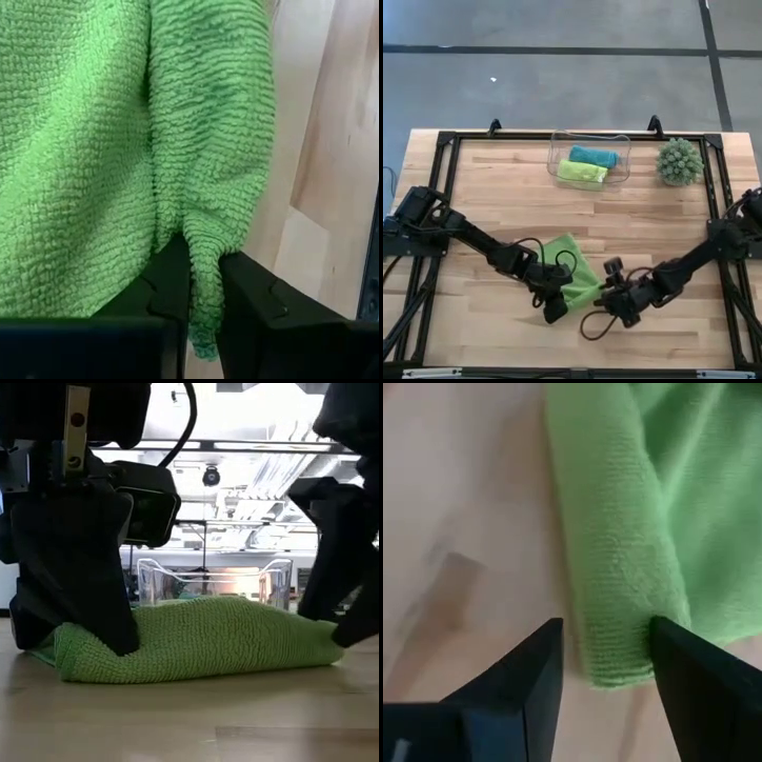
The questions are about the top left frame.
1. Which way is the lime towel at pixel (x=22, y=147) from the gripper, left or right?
The lime towel at pixel (x=22, y=147)? left.
